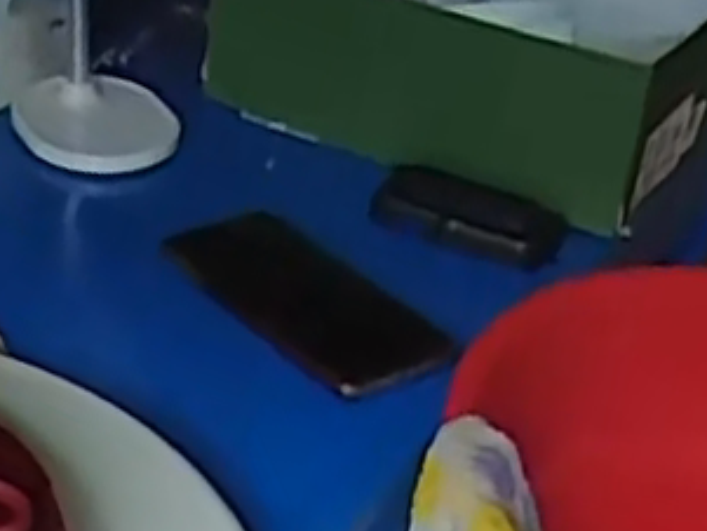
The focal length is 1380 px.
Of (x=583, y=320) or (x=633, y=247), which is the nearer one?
(x=583, y=320)

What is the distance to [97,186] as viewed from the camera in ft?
2.846

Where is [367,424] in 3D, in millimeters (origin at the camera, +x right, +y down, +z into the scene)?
(7, 76, 660)

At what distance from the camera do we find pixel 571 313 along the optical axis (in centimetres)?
73.0

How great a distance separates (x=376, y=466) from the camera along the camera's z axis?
654 mm

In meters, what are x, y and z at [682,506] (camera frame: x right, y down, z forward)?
(0.183, 0.135, 0.780)

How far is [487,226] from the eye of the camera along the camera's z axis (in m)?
0.810

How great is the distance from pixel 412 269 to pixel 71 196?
8.86 inches

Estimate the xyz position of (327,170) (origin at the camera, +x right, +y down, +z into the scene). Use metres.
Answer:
(-0.016, -0.058, 0.858)

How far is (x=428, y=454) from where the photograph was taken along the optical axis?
0.624 metres

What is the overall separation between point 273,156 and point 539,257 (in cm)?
19.1

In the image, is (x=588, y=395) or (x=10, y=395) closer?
(x=10, y=395)

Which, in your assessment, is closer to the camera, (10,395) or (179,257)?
(10,395)

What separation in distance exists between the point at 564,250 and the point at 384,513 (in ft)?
0.746

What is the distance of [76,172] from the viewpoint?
850 millimetres

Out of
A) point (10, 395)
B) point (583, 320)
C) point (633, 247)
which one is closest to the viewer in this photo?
point (10, 395)

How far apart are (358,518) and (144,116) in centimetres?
36.9

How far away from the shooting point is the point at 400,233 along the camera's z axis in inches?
32.52

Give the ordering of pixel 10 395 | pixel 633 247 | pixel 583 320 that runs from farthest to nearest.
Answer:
pixel 633 247, pixel 583 320, pixel 10 395

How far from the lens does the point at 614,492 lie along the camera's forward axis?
77.5 centimetres

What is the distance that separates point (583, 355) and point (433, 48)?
239mm

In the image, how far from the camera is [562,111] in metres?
0.932

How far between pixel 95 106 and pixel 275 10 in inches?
5.33
